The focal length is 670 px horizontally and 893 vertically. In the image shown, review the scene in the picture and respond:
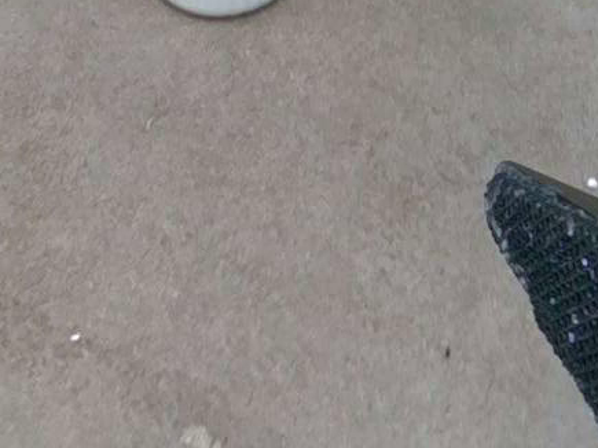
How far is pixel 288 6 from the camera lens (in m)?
0.717

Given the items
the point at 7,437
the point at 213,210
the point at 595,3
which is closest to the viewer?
the point at 7,437

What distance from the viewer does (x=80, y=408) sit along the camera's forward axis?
0.474 m

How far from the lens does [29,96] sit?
1.987ft

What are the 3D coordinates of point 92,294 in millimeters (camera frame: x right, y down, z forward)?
(-165, 44, 521)

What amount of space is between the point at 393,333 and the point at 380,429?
0.062 metres

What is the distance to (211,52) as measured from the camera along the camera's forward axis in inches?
26.55

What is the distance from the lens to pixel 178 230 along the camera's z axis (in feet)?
1.832

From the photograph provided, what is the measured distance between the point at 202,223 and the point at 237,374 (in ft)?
0.376

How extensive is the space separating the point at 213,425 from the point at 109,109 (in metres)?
0.272

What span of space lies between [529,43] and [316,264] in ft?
1.004

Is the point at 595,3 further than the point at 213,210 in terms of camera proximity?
Yes

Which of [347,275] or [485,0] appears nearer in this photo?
[347,275]

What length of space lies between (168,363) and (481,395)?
0.215 m

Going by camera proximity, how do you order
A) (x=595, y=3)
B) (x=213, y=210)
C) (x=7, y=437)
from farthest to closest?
(x=595, y=3) > (x=213, y=210) > (x=7, y=437)

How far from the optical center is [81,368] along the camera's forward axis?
0.491 metres

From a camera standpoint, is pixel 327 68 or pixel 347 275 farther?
pixel 327 68

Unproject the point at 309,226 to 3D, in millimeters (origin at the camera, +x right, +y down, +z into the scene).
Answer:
(6, 1, 570)

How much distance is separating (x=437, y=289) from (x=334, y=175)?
12.3 cm

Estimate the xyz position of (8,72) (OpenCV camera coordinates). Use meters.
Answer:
(-0.289, -0.111, 0.621)

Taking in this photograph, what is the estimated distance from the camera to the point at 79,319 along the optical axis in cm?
51.0

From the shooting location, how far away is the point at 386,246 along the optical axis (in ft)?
1.828

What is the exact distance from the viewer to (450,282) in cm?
53.6
